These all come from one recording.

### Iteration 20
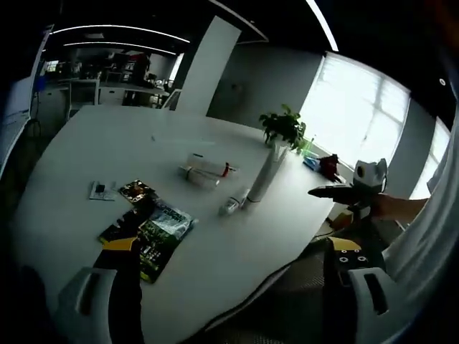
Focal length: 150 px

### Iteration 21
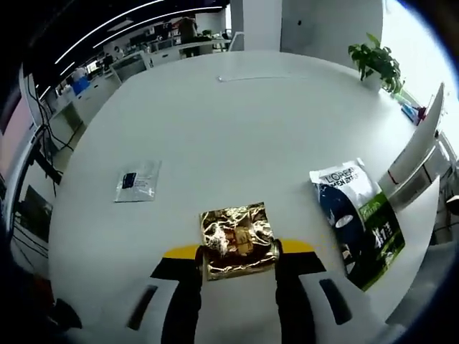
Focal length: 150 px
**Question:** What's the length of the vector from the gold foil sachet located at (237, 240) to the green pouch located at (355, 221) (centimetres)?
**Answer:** They're about 12.9 centimetres apart.

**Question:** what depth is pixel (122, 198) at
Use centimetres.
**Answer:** Somewhere near 15.3 centimetres.

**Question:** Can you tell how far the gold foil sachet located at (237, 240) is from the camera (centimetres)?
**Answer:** The depth is 12.6 centimetres.

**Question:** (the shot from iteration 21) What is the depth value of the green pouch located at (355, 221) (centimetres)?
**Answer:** That's 11.7 centimetres.

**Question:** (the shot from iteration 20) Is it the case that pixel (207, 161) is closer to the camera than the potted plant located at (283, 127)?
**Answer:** yep

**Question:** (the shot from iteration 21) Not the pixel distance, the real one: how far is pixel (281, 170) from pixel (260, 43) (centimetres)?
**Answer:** About 285.1 centimetres apart.

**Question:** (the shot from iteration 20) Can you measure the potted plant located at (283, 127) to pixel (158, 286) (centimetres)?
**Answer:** ~111.1 centimetres

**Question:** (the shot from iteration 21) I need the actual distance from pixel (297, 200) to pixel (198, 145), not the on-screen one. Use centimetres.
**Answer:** I get 14.2 centimetres.

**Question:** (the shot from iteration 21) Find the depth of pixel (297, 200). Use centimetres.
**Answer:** Depth: 14.6 centimetres.

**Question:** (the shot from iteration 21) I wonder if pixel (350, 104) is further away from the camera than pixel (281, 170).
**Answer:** yep

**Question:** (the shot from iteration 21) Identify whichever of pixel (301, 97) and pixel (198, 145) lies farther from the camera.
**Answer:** Pixel (301, 97) lies farther out.

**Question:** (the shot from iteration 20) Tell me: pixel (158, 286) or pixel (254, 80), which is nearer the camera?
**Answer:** Pixel (158, 286), I think.

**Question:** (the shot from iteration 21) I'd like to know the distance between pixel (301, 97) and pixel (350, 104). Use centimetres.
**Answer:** ~17.5 centimetres

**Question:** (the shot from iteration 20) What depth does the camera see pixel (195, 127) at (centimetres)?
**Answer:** It's 86.5 centimetres away.

